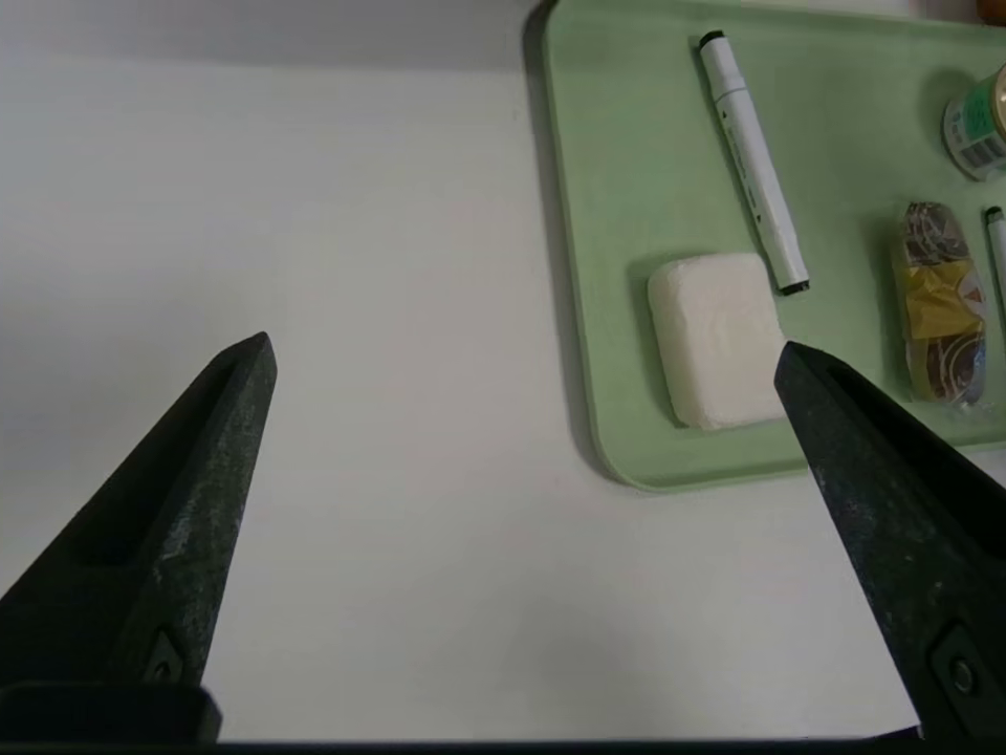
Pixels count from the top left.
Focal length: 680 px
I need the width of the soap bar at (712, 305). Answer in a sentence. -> Measured across, the soap bar at (712, 305) comes to 6.2cm.
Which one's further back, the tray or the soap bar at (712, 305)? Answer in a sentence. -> Seen from the camera, of the tray and the soap bar at (712, 305) the further one is the tray.
